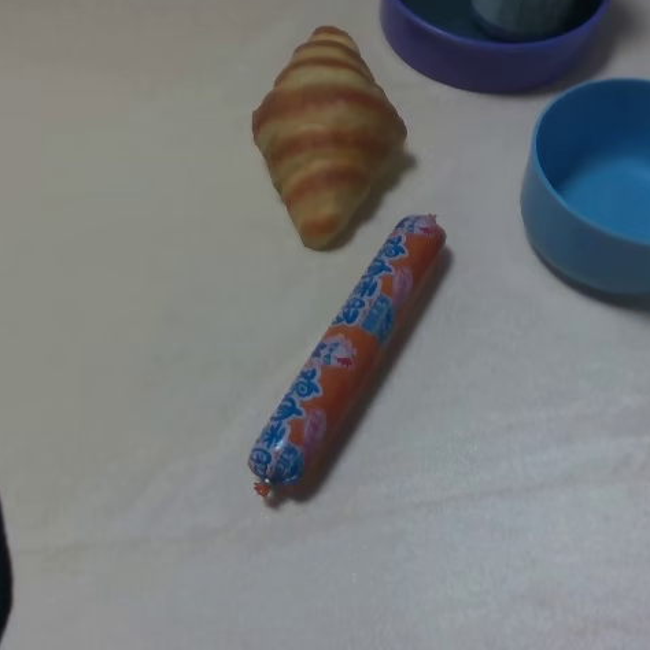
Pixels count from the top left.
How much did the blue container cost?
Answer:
Can't tell from the photo.
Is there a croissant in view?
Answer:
Yes, a croissant-shaped item.
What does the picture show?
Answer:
A croissant-shaped item and a wrapped sausage lie on a pale surface, with a blue round container and a purple one near the right and top edges.
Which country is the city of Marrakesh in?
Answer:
Marrakesh is in Morocco.
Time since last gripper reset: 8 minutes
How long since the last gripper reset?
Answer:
8 minutes.
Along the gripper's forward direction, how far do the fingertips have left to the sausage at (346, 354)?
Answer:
9.7 in
